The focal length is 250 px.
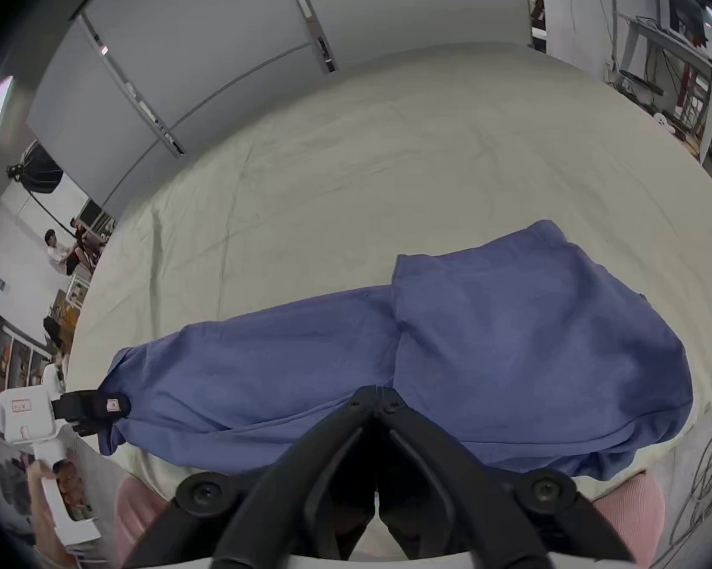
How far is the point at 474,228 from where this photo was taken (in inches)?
8.10

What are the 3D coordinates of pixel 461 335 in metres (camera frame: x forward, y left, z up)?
(0.161, -0.074, -0.036)

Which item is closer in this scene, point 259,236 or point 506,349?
point 506,349

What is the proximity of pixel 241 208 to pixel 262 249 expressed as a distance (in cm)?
11.9

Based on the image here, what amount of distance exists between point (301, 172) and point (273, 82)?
1.131m

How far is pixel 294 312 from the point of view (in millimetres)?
221

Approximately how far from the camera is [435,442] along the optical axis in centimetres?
6.3

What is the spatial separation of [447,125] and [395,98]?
160mm

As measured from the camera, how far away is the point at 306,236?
0.271 metres

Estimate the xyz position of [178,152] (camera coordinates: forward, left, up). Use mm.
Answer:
(1150, 1125, 816)

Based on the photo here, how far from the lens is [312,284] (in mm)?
239

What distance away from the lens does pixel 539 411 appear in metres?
0.119

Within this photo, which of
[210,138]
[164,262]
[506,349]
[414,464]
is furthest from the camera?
[210,138]

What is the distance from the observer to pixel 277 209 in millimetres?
316

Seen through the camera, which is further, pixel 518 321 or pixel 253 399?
pixel 253 399

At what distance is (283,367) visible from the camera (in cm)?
19.7

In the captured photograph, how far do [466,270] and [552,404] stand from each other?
0.123m

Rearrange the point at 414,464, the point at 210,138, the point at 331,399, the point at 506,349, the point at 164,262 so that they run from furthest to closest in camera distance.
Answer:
1. the point at 210,138
2. the point at 164,262
3. the point at 331,399
4. the point at 506,349
5. the point at 414,464

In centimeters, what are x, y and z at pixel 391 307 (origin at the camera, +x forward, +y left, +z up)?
(19.7, -2.8, -1.9)

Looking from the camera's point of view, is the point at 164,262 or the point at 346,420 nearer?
the point at 346,420

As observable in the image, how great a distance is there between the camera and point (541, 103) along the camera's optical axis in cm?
26.4

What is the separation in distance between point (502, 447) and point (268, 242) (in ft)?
1.009

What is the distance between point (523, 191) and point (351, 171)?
20.8 cm
